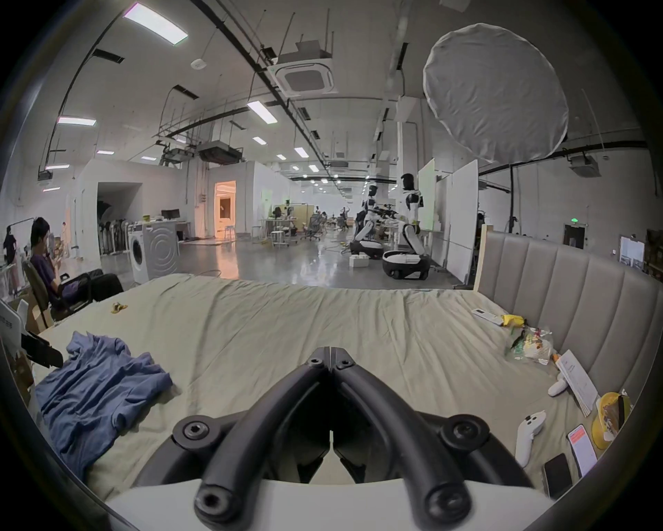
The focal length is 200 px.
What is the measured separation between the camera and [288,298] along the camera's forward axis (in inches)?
32.04

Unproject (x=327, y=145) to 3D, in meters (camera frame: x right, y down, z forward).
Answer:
(-0.155, -4.915, 7.063)

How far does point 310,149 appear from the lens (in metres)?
6.907

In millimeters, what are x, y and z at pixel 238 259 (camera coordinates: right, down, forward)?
(-1995, -146, 3892)

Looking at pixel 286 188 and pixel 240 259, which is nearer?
pixel 240 259

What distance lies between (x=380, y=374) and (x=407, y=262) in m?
2.376

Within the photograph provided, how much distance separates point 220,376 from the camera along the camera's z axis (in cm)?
35.4

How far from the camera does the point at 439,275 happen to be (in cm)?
290.2

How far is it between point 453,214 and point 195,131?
27.746ft

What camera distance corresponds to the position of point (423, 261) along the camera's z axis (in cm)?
257.2

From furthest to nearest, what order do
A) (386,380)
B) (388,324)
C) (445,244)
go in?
(445,244)
(388,324)
(386,380)

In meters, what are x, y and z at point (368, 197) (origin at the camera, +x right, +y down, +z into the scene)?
(0.748, -1.389, 3.767)

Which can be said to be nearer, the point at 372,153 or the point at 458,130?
the point at 458,130

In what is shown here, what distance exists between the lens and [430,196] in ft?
10.990

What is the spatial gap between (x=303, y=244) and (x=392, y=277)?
3.514 m

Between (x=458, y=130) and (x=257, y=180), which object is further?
(x=257, y=180)

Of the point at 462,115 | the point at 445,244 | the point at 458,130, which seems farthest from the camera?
the point at 445,244

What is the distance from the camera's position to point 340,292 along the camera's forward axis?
906mm

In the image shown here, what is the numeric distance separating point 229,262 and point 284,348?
12.193 ft

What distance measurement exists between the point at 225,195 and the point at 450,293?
778.4 centimetres

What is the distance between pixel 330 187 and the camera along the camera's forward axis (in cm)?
696.1

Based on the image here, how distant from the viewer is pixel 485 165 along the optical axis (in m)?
5.674

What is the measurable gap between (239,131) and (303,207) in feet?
13.139
